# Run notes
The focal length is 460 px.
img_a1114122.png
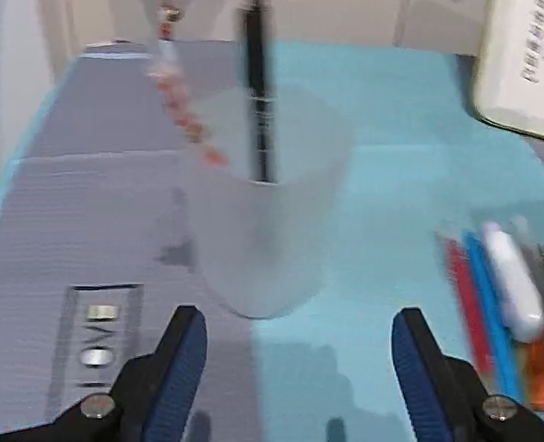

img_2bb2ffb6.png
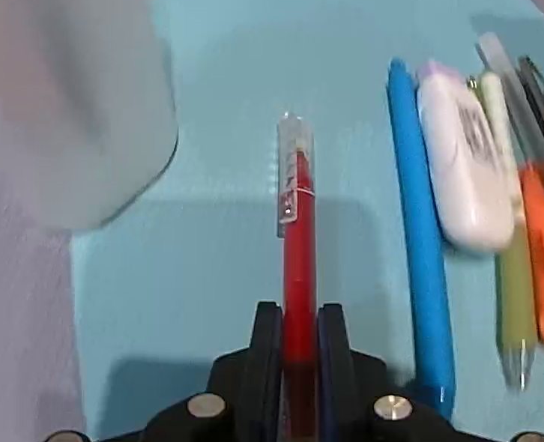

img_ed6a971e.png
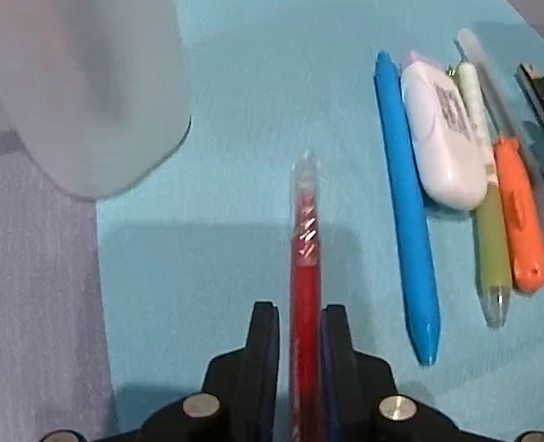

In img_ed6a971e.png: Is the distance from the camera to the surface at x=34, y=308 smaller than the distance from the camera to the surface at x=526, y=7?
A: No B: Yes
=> B: Yes
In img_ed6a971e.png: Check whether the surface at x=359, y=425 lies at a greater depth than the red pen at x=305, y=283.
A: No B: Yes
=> A: No
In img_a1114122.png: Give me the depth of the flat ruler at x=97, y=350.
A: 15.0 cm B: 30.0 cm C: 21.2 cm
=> C: 21.2 cm
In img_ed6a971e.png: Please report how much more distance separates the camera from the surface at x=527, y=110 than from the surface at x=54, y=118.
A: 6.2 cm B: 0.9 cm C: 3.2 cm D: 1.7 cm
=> A: 6.2 cm
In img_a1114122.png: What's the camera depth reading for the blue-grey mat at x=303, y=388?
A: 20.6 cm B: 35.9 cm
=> A: 20.6 cm
